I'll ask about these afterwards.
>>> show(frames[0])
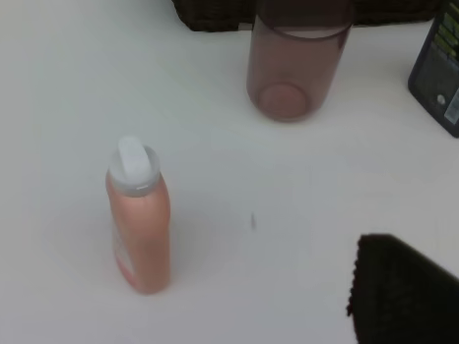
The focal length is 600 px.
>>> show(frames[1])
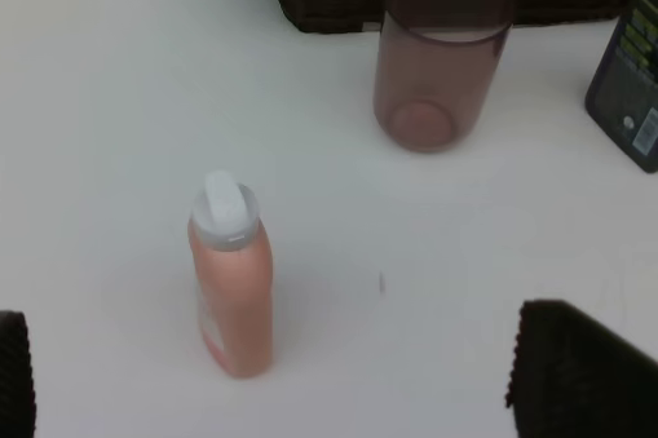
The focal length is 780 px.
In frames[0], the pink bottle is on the left.
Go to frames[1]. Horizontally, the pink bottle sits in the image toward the left.
